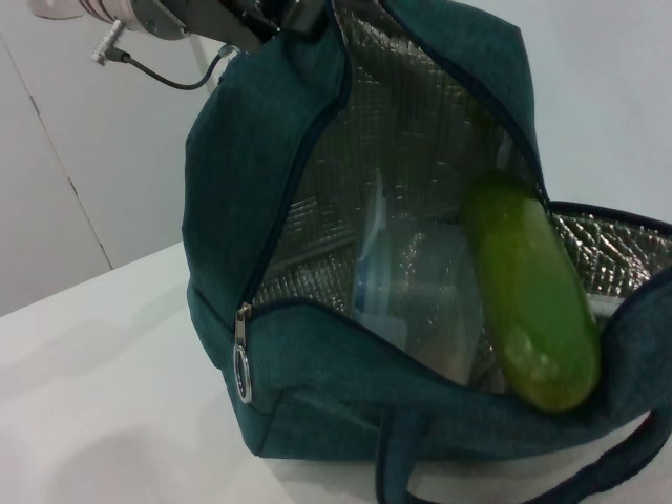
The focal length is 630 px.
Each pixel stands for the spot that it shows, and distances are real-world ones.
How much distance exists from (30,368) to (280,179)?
0.453 m

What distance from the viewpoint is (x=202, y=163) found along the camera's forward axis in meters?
0.339

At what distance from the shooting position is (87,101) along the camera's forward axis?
1.473 m

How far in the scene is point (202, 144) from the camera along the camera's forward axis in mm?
338

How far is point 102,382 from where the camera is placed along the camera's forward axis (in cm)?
57.4

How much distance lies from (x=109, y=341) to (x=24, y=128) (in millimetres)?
998

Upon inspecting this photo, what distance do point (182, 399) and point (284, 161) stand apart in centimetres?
28.4

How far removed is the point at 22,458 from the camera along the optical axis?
49.3cm

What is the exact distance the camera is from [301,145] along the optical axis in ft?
0.997

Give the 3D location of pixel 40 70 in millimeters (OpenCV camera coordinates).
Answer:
(-670, -408, 1422)

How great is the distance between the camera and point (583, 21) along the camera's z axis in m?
0.521

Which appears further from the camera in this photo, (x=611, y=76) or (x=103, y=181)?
(x=103, y=181)

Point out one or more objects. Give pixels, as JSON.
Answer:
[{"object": "lunch box", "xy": [415, 295]}, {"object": "cucumber", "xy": [530, 299]}]

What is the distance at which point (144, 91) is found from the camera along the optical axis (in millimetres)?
1509

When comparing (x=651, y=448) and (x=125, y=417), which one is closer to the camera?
(x=651, y=448)

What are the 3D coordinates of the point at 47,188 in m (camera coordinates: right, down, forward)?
(-0.687, -0.155, 1.494)

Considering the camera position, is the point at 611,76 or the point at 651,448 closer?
the point at 651,448

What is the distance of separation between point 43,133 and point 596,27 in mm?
1297
